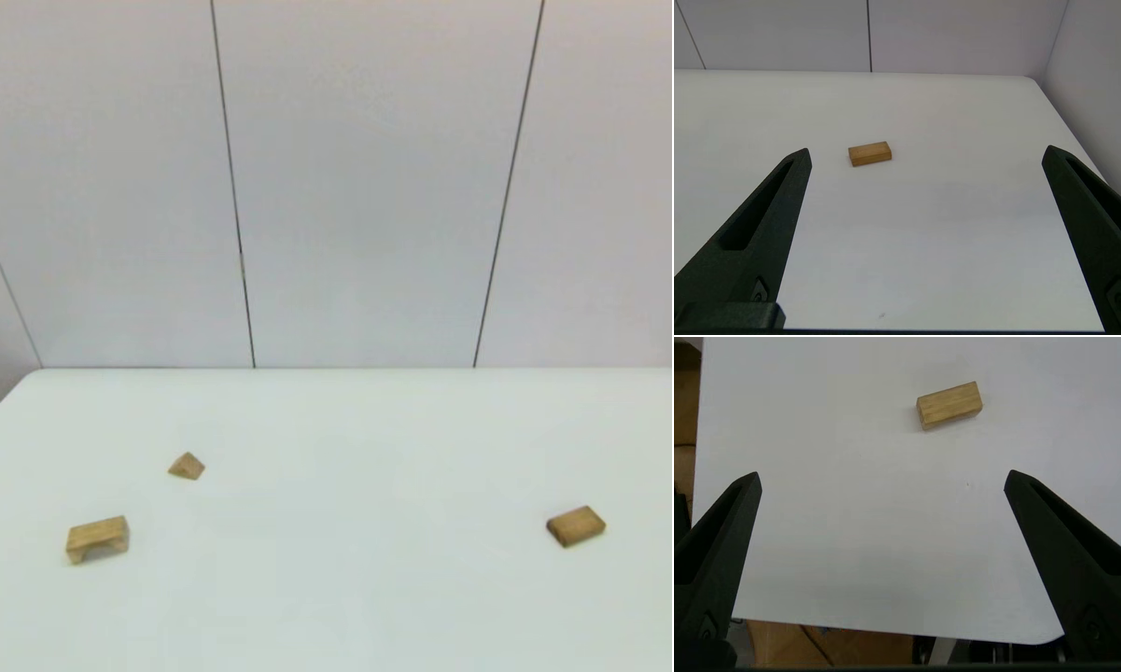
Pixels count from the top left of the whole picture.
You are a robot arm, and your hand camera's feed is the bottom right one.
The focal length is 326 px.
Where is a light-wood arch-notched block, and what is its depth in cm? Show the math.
Position in the image: (949, 404)
Edge pixels: (918, 415), (980, 396)
Span in the image = sqrt((980 - 918)^2 + (415 - 396)^2) = 65 px
Real span: about 6.4 cm
Depth = focal length * real span / span in the image = 326 * 6.4 / 65 = 32.1 cm
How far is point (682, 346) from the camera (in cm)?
121.2
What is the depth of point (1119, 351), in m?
0.340
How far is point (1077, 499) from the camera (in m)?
0.340
